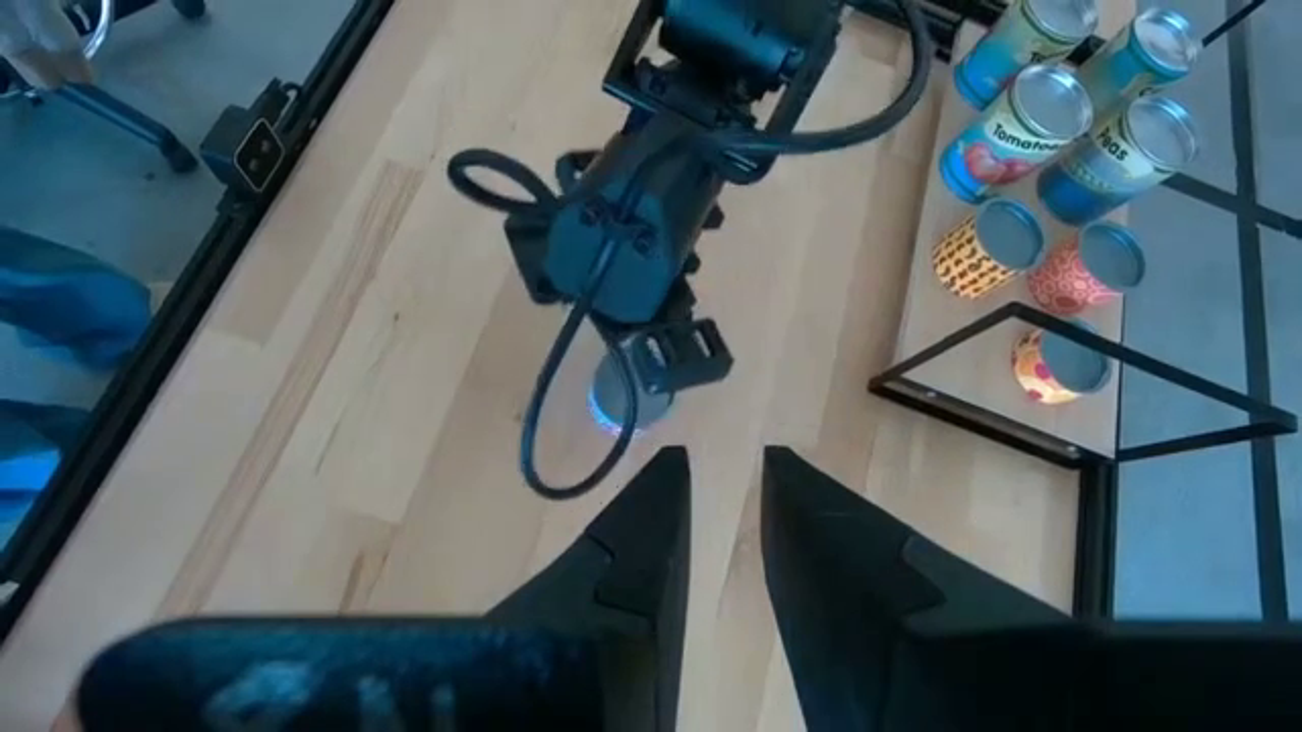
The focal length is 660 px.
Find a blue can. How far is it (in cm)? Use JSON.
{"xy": [1142, 143], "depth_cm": 52.2}
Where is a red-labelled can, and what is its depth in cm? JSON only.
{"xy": [1091, 271], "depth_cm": 51.9}
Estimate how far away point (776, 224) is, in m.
0.597
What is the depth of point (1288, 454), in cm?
168.6
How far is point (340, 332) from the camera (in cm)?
49.2
